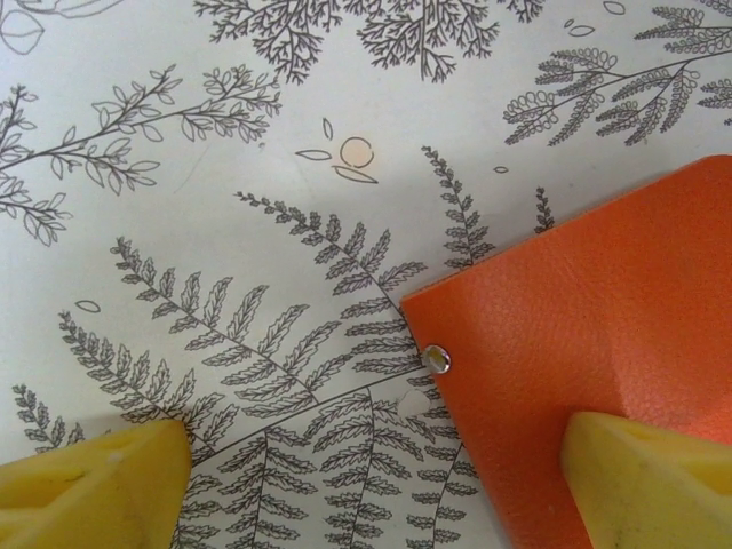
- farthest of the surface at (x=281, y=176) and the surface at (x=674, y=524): The surface at (x=281, y=176)
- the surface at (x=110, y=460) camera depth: 0.073m
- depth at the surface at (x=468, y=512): 0.100m
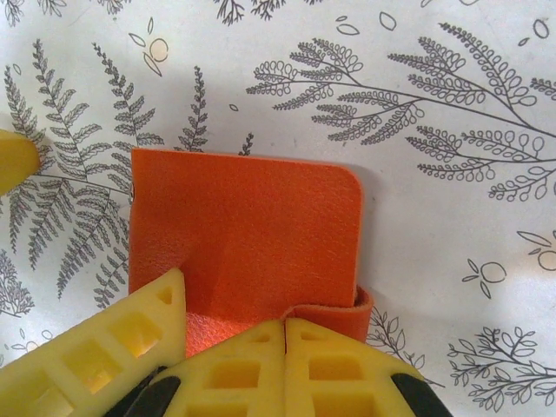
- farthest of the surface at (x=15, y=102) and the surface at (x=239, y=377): The surface at (x=15, y=102)
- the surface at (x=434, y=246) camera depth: 0.092m
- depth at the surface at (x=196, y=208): 0.105m
